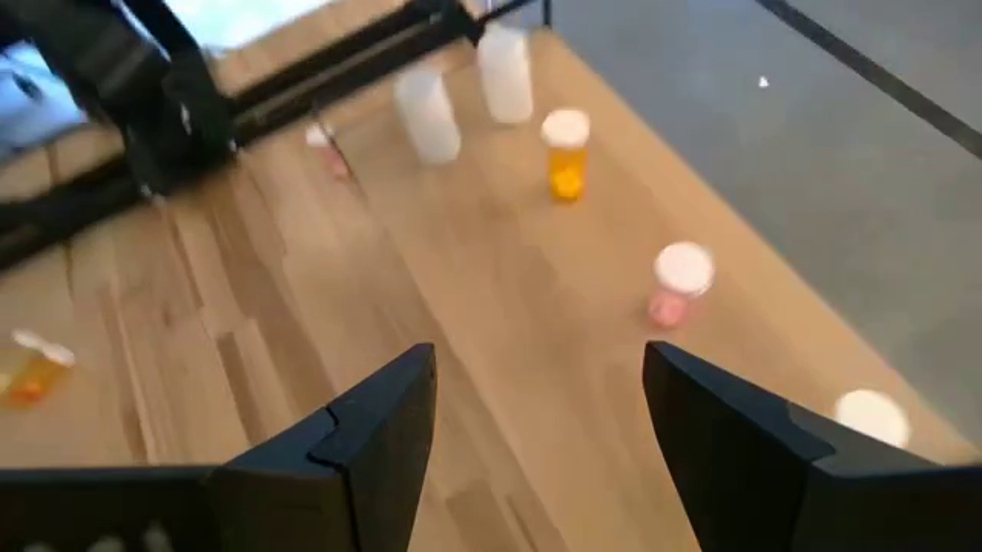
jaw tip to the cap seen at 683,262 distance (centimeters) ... 15.2
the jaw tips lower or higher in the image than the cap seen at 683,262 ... lower
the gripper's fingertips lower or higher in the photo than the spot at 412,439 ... higher
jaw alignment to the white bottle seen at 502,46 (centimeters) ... left: 1.0, up: 8.2
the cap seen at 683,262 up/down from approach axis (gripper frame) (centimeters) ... down: 2.2
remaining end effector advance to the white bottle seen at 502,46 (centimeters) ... 25.4
